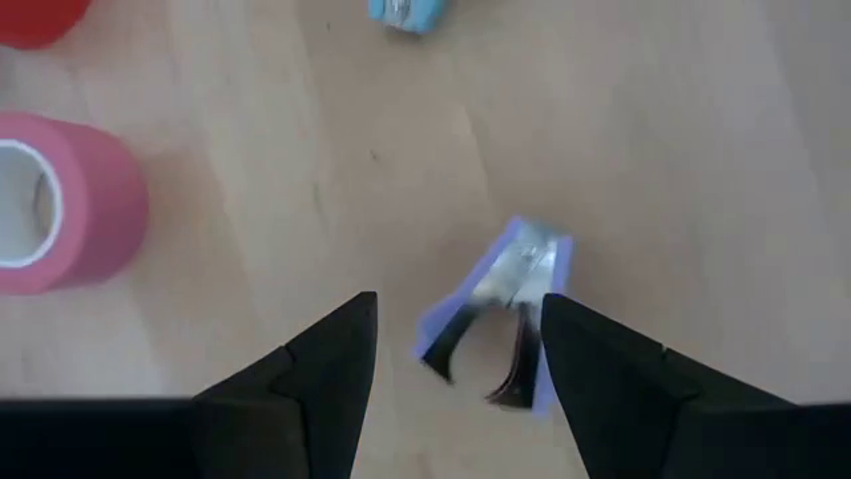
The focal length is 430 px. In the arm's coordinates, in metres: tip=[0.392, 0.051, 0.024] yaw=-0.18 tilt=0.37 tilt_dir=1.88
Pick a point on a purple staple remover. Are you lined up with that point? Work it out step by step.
Purple staple remover: at (521, 272)
Where the gripper would land: (469, 299)
Gap right in the image ~ 0.015 m
Gap up in the image ~ 0.008 m
Image right, in the arm's axes = (cos(yaw), sin(yaw)) = (cos(-0.18), sin(-0.18)) = (0.984, -0.179)
Image up, in the arm's axes = (-sin(yaw), cos(yaw)) = (0.179, 0.984)
Move = gap right * image right + gap up * image up = 0.015 * (0.984, -0.179) + 0.008 * (0.179, 0.984) = (0.016, 0.005) m
Target = tip + move = (0.392, 0.051) + (0.016, 0.005) = (0.408, 0.056) m
Length of the move = sqrt(0.016**2 + 0.005**2) = 0.017 m
Lined up (within 0.02 m)? 0.017 < 0.02, so yes
